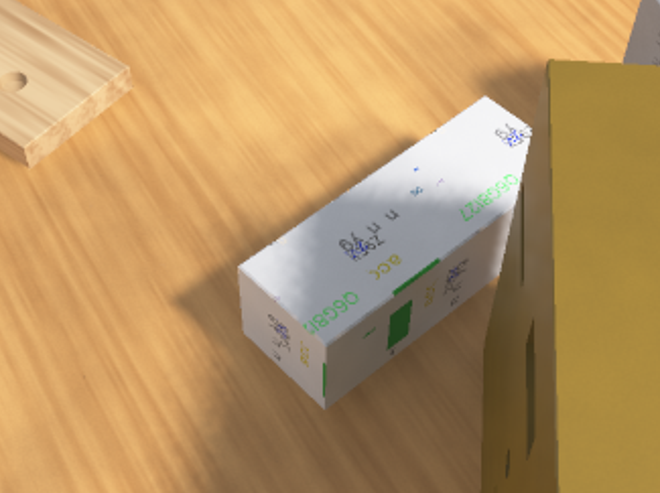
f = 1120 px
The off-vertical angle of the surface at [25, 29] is 90°.
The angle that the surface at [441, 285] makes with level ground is 90°.
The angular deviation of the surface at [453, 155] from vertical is 90°.
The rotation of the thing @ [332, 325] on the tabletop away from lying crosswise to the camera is 43°.
